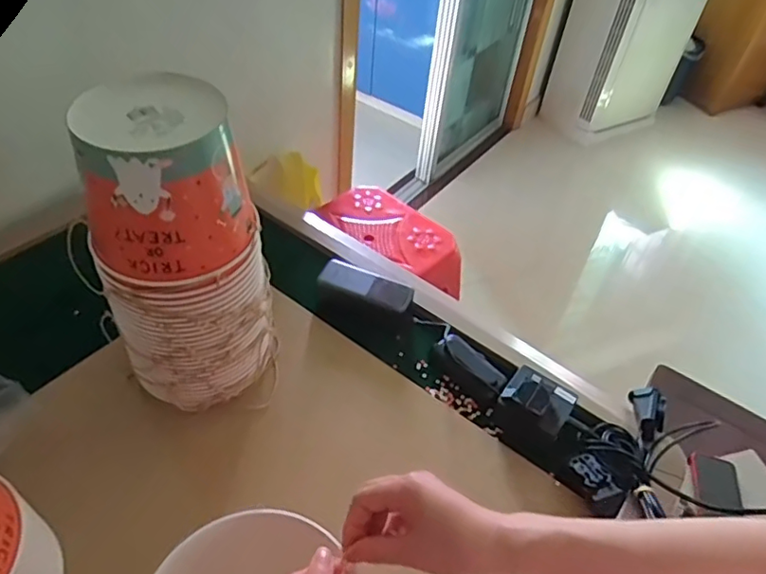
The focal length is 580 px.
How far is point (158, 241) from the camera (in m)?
0.536
